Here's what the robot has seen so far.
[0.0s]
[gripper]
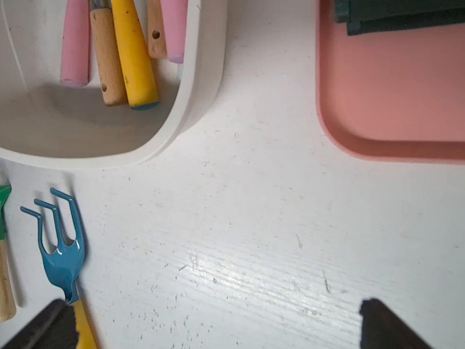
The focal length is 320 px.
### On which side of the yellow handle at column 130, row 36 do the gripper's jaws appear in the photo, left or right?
right

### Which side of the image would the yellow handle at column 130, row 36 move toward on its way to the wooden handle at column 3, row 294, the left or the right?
left

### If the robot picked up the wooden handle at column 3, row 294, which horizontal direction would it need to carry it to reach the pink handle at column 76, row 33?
right

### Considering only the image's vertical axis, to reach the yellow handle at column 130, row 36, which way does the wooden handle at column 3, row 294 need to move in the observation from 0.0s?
up

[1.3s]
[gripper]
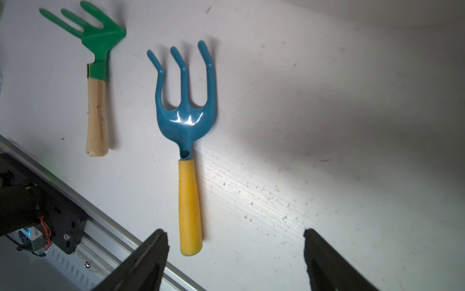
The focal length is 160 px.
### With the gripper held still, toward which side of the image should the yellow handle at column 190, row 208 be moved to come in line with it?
right

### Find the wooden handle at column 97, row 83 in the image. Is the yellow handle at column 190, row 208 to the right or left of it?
right

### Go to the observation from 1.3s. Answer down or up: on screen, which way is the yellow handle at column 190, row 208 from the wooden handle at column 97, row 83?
down

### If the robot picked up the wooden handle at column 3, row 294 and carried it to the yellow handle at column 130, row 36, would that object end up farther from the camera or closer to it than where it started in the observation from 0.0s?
closer

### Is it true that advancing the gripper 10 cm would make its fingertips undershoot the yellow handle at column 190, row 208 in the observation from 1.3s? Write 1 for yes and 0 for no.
0

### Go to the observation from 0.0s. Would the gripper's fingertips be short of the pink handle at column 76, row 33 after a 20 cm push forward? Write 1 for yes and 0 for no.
1

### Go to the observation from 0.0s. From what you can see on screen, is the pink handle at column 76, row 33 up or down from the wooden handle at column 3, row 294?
up

